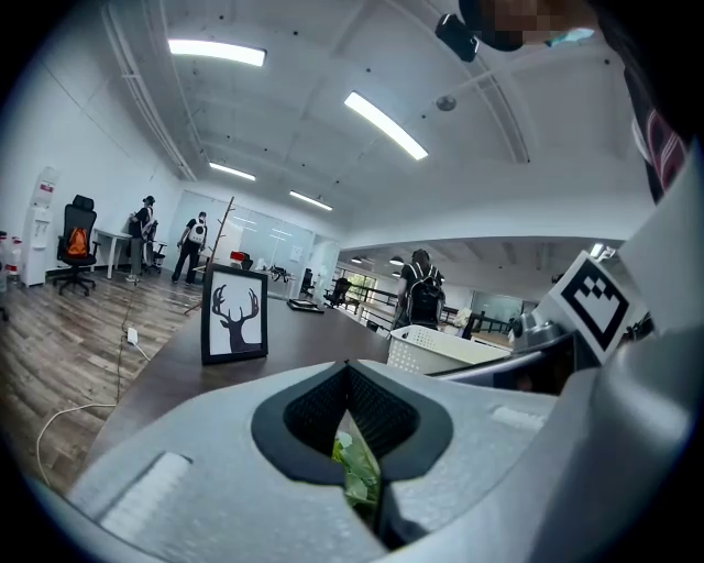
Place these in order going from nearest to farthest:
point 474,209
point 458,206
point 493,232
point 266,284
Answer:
point 266,284, point 493,232, point 474,209, point 458,206

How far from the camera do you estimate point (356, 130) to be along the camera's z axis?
2.396 meters

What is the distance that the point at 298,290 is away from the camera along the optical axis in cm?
489.4

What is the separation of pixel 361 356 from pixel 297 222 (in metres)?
4.944

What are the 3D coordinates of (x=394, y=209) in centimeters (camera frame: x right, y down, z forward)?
(110.6, -170.2, 380.0)

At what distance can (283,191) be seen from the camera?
4486 mm

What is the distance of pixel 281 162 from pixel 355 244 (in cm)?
305.0

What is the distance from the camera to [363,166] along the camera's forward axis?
3222 mm

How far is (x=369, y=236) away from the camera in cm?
442.4

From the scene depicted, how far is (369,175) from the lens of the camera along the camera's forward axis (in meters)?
3.456

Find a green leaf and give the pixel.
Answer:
(358, 473)

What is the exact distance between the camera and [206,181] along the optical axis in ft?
11.042

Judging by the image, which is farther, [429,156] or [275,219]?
[275,219]

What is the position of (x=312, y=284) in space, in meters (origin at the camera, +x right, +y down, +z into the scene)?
(-1.127, 0.160, 5.133)

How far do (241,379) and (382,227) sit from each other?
4257mm

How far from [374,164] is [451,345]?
371.1 cm

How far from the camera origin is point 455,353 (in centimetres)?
42.6

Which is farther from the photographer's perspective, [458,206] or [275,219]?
[275,219]
